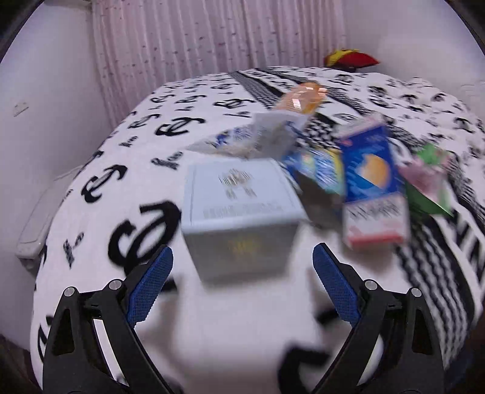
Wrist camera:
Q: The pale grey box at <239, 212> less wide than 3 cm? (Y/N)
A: N
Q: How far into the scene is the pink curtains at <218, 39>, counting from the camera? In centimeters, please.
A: The pink curtains at <218, 39> sits about 143.5 cm away.
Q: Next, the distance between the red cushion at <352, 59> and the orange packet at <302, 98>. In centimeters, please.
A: Close to 195.6 cm.
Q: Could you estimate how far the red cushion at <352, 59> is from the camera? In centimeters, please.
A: It's about 125.6 cm away.
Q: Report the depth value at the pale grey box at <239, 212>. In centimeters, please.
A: Roughly 9.2 cm.
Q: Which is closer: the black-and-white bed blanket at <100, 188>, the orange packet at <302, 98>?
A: the orange packet
